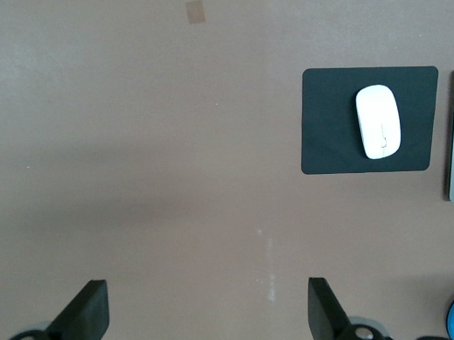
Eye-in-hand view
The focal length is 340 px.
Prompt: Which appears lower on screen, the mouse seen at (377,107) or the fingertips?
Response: the fingertips

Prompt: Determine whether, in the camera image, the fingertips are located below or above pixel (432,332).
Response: above

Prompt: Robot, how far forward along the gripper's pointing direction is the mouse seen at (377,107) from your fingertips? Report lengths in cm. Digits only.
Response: 35.4

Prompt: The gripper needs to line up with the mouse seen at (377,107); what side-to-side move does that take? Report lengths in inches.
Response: 9.0 right

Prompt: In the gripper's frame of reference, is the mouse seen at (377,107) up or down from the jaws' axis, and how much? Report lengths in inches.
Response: 4.2 up

